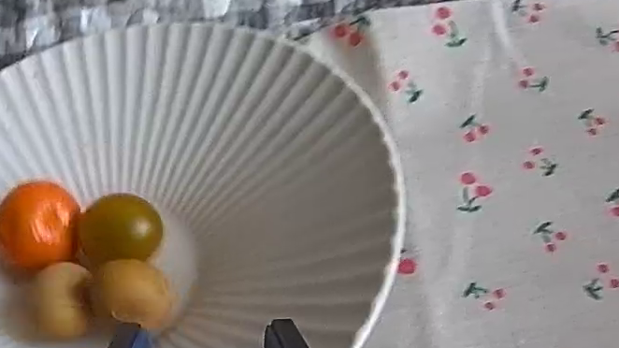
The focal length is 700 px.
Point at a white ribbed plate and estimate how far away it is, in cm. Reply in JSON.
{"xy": [265, 159], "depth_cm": 25.3}
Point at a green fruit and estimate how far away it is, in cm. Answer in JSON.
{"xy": [120, 226], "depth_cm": 24.6}
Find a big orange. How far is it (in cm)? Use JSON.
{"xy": [36, 214], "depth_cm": 25.3}
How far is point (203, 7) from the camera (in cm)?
32.0
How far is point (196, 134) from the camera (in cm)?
27.6
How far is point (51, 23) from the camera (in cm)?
34.1
